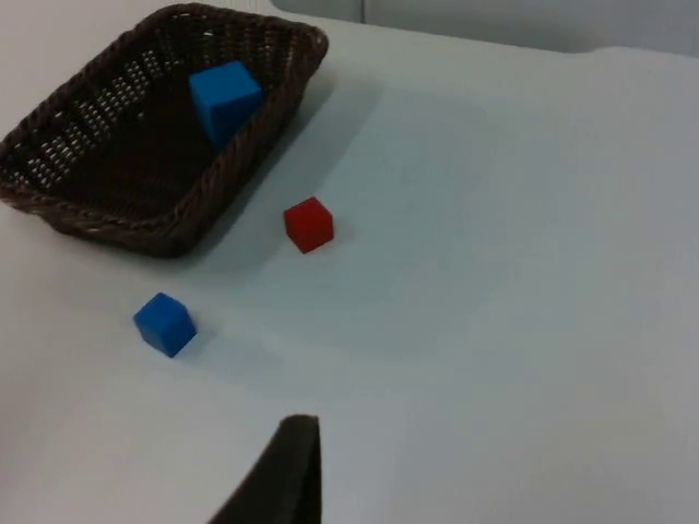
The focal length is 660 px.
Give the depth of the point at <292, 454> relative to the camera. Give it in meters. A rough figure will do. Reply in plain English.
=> From the lens, the point at <292, 454> is about 0.10 m away.
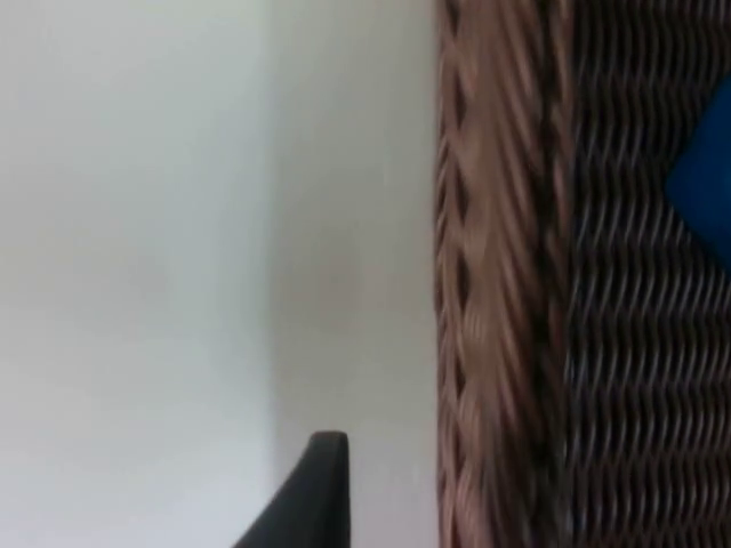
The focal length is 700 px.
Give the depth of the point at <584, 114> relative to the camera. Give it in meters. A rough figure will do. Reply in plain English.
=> From the lens, the point at <584, 114> is about 0.21 m away.
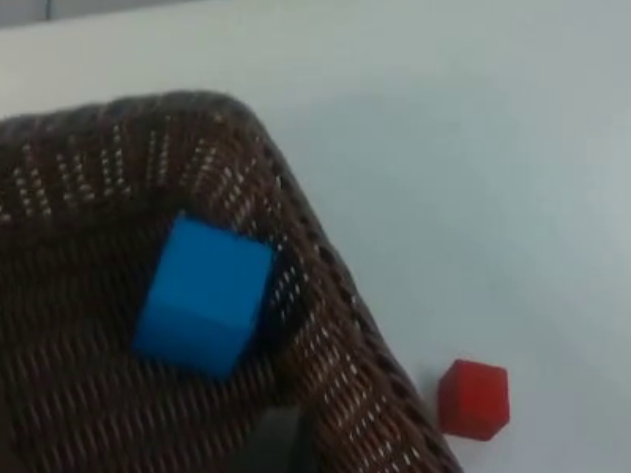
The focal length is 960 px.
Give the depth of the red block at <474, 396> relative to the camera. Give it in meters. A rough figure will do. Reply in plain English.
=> From the lens, the red block at <474, 396> is about 0.49 m away.
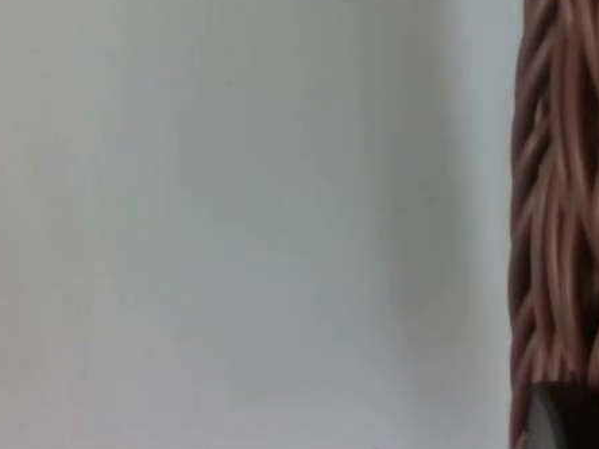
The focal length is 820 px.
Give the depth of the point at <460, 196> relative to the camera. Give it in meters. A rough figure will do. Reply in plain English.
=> From the lens, the point at <460, 196> is about 0.33 m away.
